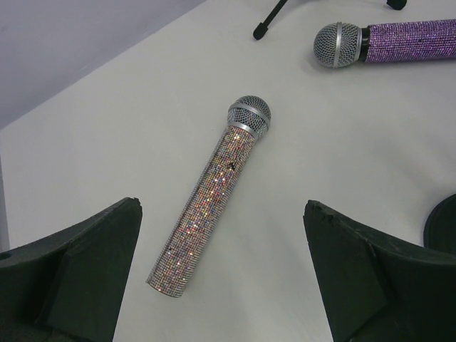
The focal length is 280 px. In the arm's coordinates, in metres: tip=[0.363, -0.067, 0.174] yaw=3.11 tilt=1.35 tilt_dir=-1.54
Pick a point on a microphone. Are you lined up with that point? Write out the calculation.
Microphone: pixel (249, 115)
Spot straight below the gripper: (266, 256)
Gap right in the image ~ 0.000 m
Gap up in the image ~ 0.138 m
Image right, in the arm's axes = (cos(yaw), sin(yaw)) = (cos(3.11), sin(3.11)) = (-1.000, 0.032)
Image up, in the arm's axes = (-sin(yaw), cos(yaw)) = (-0.032, -1.000)
Move = gap right * image right + gap up * image up = 0.000 * (-1.000, 0.032) + 0.138 * (-0.032, -1.000) = (-0.004, -0.138) m
Target = tip + move = (0.363, -0.067) + (-0.004, -0.138) = (0.359, -0.205) m
Length of the move = sqrt((-0.004)**2 + (-0.138)**2) = 0.138 m
Lined up (within 0.02 m)? 0.138 >= 0.02, so no
